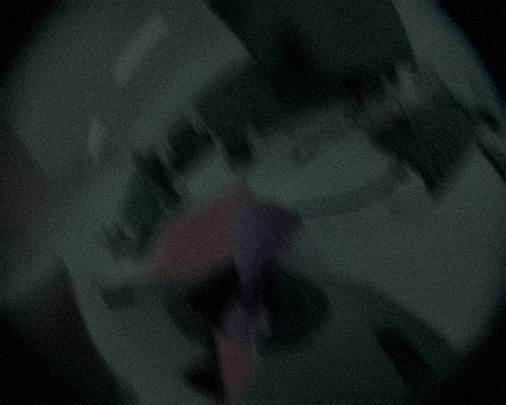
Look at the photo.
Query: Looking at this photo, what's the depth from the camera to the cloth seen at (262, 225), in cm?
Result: around 9.1 centimeters
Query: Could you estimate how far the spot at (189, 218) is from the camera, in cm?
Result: around 35.2 centimeters
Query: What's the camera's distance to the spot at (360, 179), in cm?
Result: around 13.0 centimeters
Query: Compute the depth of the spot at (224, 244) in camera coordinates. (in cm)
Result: around 19.9 centimeters
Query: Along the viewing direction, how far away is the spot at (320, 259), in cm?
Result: around 10.9 centimeters
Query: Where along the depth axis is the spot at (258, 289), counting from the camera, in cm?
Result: around 7.9 centimeters
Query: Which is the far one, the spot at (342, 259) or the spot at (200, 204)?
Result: the spot at (200, 204)
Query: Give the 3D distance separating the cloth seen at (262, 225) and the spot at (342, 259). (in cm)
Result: around 9.2 centimeters
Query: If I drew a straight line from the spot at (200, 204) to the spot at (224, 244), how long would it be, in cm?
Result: around 22.6 centimeters
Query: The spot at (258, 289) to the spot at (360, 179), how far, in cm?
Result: around 18.0 centimeters
